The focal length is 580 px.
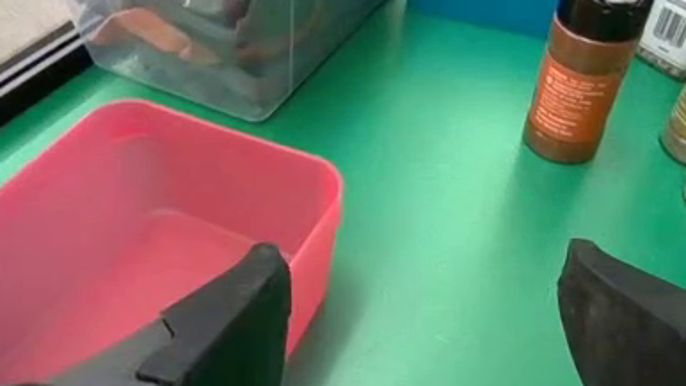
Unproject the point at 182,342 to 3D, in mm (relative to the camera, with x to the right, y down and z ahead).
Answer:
(-19, 17, 68)

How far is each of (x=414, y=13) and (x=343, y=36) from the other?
0.07 metres

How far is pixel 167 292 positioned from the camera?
0.914 feet

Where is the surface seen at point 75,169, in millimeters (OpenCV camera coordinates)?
(-119, -11, 261)

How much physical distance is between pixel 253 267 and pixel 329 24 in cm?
32.1

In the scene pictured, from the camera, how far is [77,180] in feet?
0.87

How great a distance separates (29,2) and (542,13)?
2.27 m

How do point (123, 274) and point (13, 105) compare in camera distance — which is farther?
point (13, 105)

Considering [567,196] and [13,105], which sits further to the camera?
[13,105]

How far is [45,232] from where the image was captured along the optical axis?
25.6cm

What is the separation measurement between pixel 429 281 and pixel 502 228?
0.05 meters

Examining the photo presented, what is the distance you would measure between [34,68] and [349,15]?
212 mm

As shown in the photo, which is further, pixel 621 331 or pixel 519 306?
pixel 519 306

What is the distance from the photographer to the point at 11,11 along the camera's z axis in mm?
2122

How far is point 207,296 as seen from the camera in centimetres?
8.3

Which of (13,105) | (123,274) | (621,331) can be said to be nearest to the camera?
(621,331)

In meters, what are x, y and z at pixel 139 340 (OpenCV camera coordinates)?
(-0.024, 0.017, 0.069)

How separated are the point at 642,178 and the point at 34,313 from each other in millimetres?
323

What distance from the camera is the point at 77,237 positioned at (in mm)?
273

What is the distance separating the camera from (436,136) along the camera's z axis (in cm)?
35.4

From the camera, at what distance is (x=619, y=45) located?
277 mm

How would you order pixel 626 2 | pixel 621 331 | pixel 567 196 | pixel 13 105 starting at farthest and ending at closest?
pixel 13 105
pixel 567 196
pixel 626 2
pixel 621 331

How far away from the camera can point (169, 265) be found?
288 millimetres
